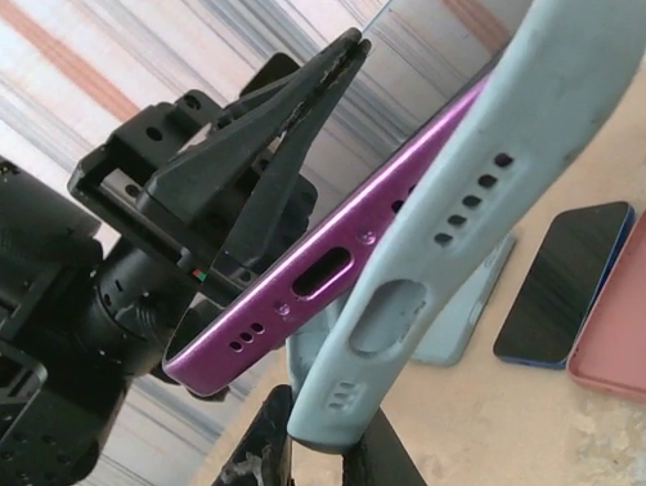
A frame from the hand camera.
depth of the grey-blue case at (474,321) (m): 0.447
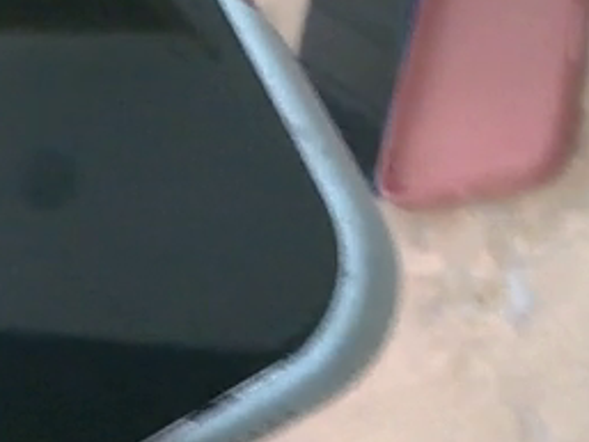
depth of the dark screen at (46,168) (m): 0.107
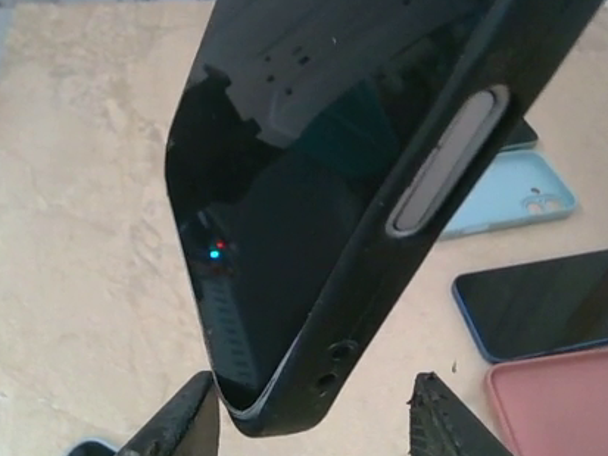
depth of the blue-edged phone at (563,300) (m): 0.408
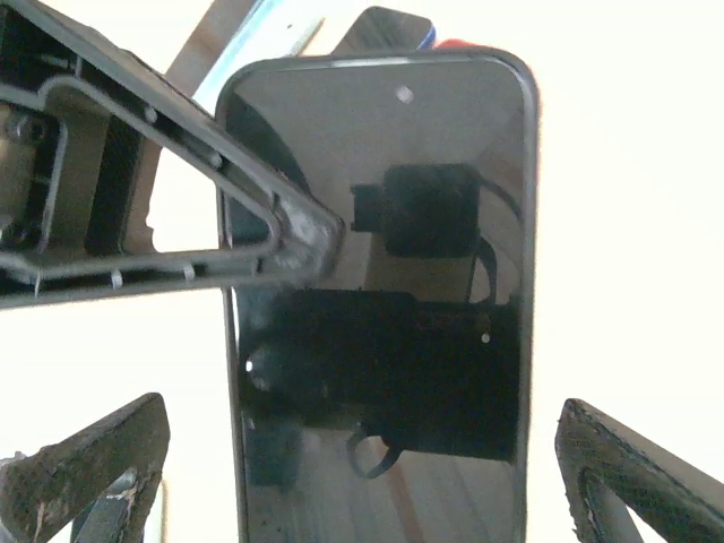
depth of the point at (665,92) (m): 0.222
